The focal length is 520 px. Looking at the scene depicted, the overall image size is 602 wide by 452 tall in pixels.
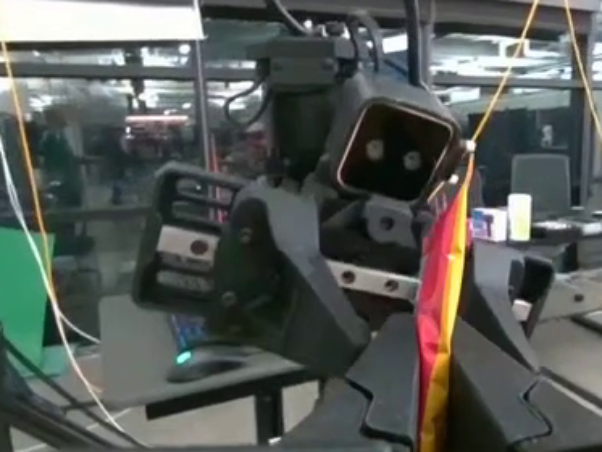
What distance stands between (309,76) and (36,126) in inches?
160.07

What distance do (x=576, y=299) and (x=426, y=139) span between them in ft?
13.742

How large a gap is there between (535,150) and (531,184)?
570 mm

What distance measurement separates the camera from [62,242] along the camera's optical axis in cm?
397.8

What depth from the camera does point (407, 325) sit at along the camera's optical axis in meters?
0.097

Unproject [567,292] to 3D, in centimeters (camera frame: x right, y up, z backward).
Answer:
(216.3, -54.2, -396.4)

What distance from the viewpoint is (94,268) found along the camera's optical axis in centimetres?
403.9

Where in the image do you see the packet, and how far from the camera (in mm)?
(436, 376), 82 mm

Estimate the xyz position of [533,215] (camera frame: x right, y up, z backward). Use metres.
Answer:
(1.391, 0.066, -2.966)

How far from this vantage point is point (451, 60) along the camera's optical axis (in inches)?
174.54

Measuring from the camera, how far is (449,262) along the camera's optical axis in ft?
0.300

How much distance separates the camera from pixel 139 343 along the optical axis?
43.55 inches

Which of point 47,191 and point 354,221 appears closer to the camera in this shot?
point 354,221

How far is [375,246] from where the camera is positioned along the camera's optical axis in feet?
0.764

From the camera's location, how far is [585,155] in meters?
4.754

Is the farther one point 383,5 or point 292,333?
point 383,5

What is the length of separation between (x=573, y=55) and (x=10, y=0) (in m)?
4.465
